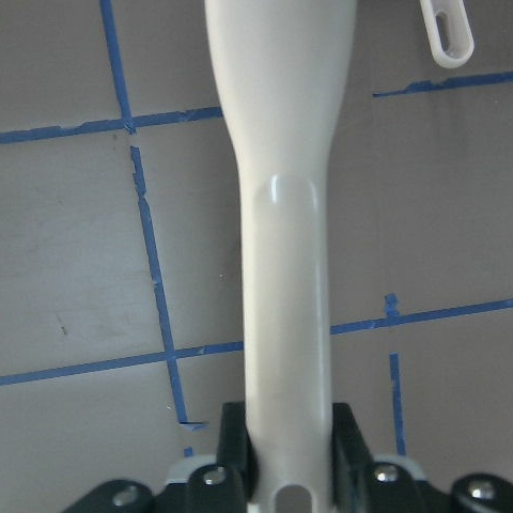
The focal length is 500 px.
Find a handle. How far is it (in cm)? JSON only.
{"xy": [451, 42], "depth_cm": 46.2}
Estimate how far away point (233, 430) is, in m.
0.138
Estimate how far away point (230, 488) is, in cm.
10.9
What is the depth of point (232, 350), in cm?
54.1
